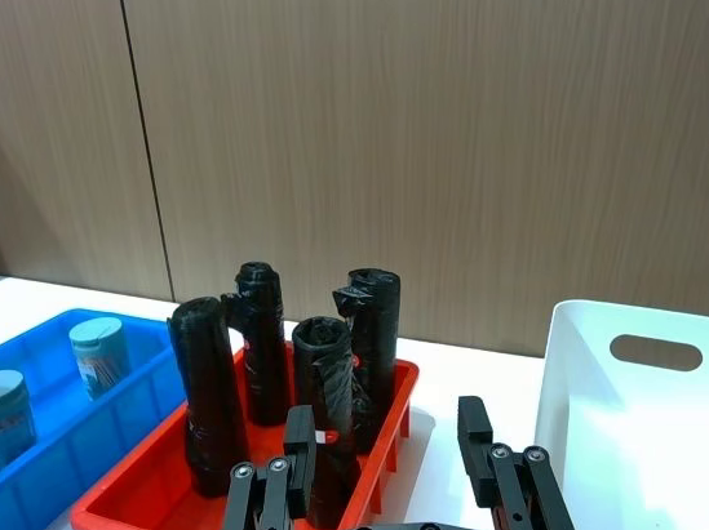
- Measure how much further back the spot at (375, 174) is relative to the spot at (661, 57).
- 13.9 centimeters
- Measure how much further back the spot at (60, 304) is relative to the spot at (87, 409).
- 36.0 centimeters
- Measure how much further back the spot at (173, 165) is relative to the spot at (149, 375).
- 21.0 centimeters
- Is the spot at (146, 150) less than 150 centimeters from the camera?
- yes
